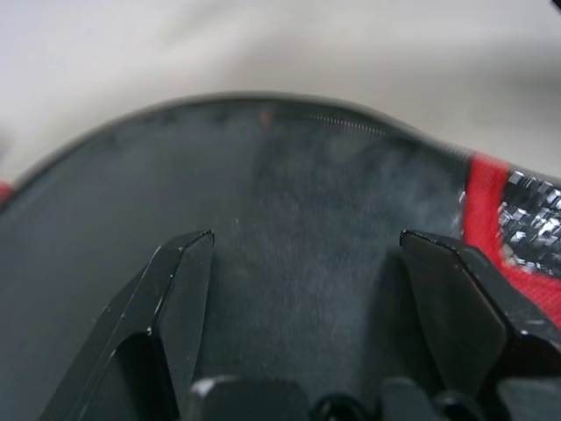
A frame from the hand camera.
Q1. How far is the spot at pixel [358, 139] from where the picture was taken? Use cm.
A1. The depth is 13.0 cm.

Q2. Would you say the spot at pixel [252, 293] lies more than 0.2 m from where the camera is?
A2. no

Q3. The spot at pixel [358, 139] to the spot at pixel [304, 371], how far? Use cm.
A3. approx 8.3 cm

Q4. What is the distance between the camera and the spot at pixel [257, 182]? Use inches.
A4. 5.0 in from the camera.

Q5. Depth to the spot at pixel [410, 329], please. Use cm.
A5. Estimated at 9.2 cm.

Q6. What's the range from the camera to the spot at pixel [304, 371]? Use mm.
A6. 89 mm.

